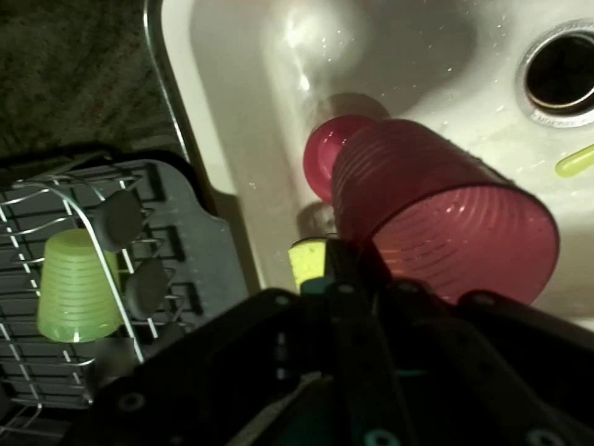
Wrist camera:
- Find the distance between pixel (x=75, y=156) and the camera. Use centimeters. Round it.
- ~46cm
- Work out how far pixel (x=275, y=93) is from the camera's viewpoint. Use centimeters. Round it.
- ~57cm
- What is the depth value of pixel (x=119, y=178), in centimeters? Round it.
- ~39cm
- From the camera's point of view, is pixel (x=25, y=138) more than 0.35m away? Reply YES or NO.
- YES
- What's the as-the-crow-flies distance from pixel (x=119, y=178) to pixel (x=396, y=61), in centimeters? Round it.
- ~35cm
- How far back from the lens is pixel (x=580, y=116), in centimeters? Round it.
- ~53cm
